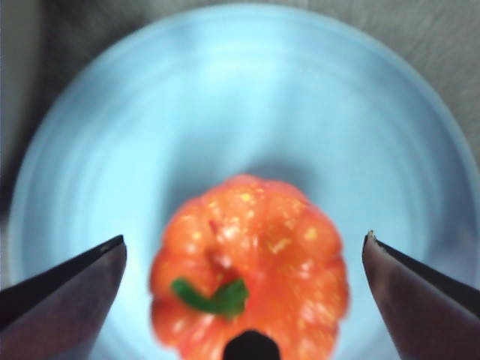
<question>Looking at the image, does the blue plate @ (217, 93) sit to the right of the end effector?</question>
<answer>No</answer>
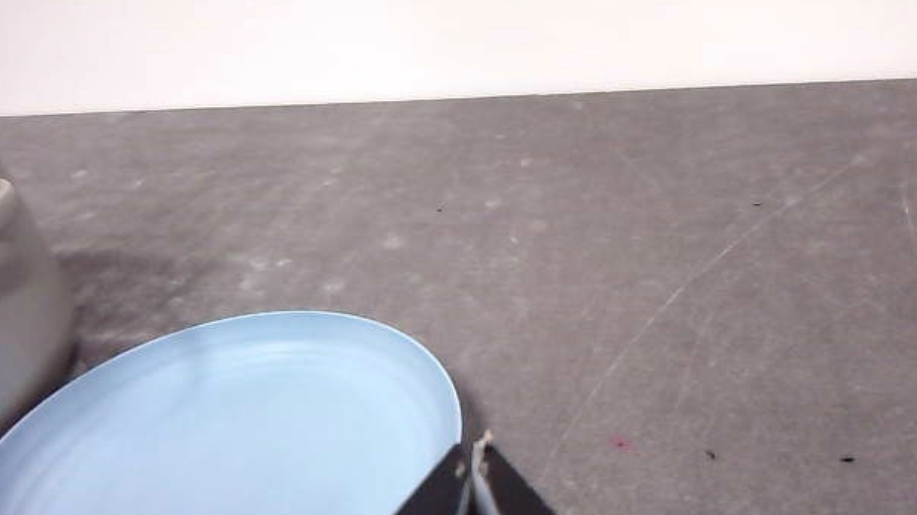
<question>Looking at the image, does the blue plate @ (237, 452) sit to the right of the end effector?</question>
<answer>No</answer>
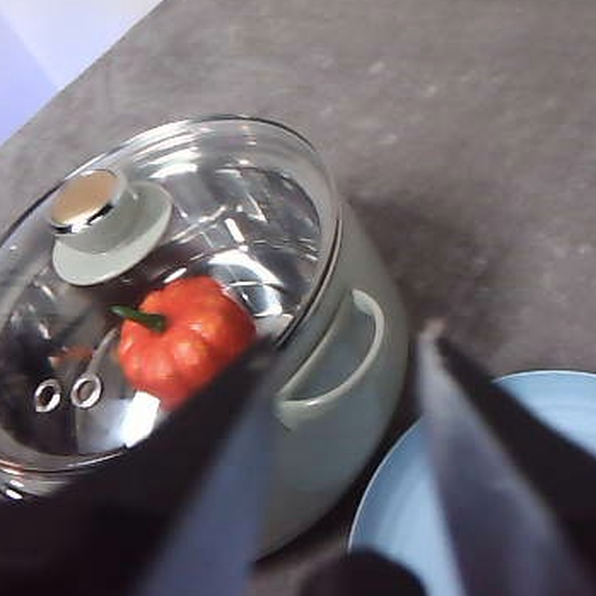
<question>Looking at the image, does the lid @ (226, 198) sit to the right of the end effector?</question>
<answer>No</answer>
